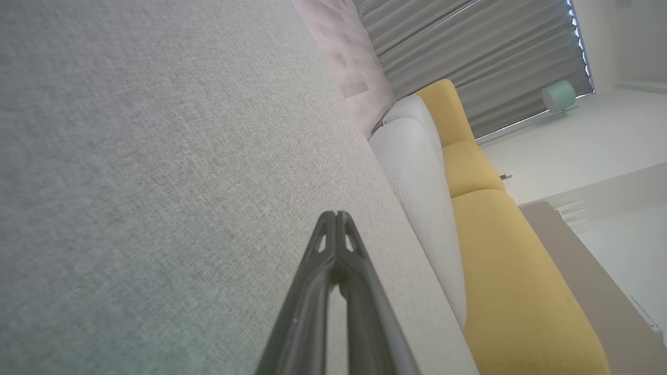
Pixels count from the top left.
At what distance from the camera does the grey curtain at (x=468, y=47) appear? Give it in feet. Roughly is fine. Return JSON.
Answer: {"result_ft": 10}
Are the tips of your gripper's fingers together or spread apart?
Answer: The tips of my gripper's fingers are together.
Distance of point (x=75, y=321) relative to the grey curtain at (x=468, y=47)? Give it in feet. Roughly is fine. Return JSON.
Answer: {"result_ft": 12}
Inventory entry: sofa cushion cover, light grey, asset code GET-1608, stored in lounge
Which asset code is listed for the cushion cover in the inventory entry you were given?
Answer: GET-1608
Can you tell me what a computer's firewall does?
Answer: Filters network traffic to block unwanted connections
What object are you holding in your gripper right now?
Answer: I'm not holding any object.
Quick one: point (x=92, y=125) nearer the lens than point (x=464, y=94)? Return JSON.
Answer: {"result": true}
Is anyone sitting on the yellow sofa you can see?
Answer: No, nobody is sitting on the yellow sofa.
